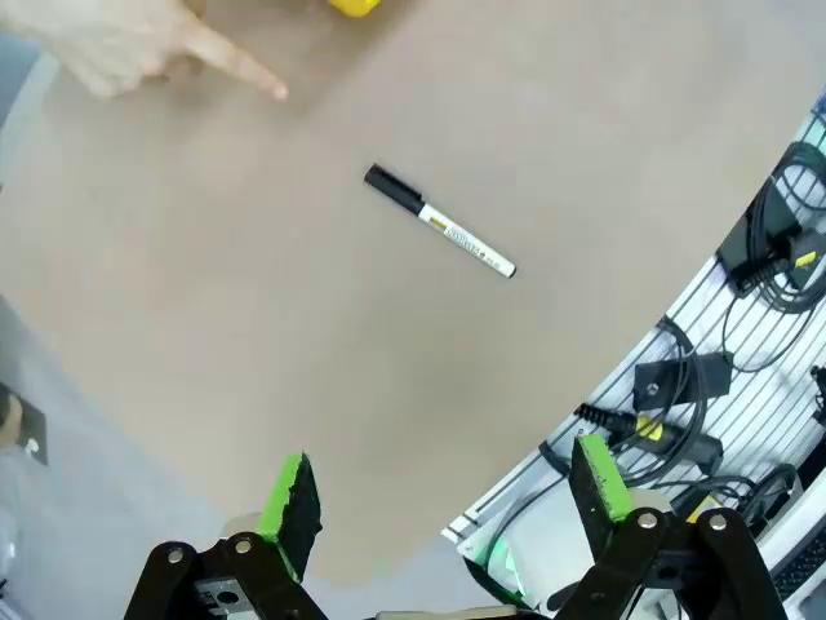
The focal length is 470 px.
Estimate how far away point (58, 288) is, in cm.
37.7
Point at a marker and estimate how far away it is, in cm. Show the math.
Location: (439, 220)
Endpoints: (368, 171), (515, 271)
Size in pixels = sqrt((515 - 368)**2 + (271 - 171)**2) = 178 px
Real size ~ 14.1 cm
Depth = focal length * real size / size in pixels = 470 * 14.1 / 178 = 37.2 cm
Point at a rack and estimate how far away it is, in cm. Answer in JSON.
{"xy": [767, 411], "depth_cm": 57.1}
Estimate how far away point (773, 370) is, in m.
0.55
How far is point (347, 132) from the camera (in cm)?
34.2
